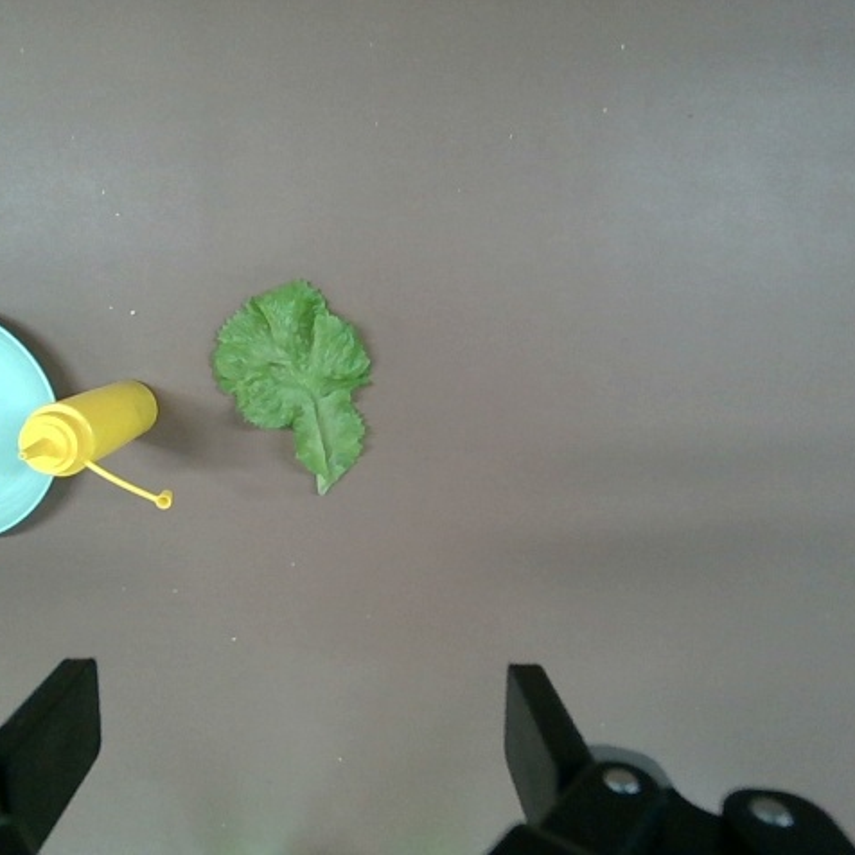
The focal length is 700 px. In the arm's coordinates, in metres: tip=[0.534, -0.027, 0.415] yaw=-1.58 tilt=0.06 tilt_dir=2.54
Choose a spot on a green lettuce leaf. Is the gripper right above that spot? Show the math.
Green lettuce leaf: pixel (297, 379)
Going straight down, the gripper lands at: (353, 416)
Error right in the picture ≈ -0.044 m
Error up in the picture ≈ 0.032 m
Picture right, in the arm's axes = (cos(yaw), sin(yaw)) = (cos(-1.58), sin(-1.58)) = (-0.009, -1.000)
Picture up, in the arm's axes = (-sin(yaw), cos(yaw)) = (1.000, -0.009)
Move = error right × picture right + error up × picture up = -0.044 × (-0.009, -1.000) + 0.032 × (1.000, -0.009) = (0.032, 0.044) m
Target = tip + move = (0.534, -0.027) + (0.032, 0.044) = (0.566, 0.017) m
Length of the move = √(0.032² + 0.044²) = 0.054 m
Lined up (within 0.02 m)? 0.054 ≥ 0.02, so no
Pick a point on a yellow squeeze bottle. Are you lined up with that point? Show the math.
Yellow squeeze bottle: pixel (92, 424)
Going straight down, the gripper lands at: (353, 416)
Error right in the picture ≈ -0.165 m
Error up in the picture ≈ 0.015 m
Picture right, in the arm's axes = (cos(yaw), sin(yaw)) = (cos(-1.58), sin(-1.58)) = (-0.009, -1.000)
Picture up, in the arm's axes = (-sin(yaw), cos(yaw)) = (1.000, -0.009)
Move = error right × picture right + error up × picture up = -0.165 × (-0.009, -1.000) + 0.015 × (1.000, -0.009) = (0.016, 0.165) m
Target = tip + move = (0.534, -0.027) + (0.016, 0.165) = (0.550, 0.138) m
Length of the move = √(0.016² + 0.165²) = 0.166 m
Lined up (within 0.02 m)? 0.166 ≥ 0.02, so no
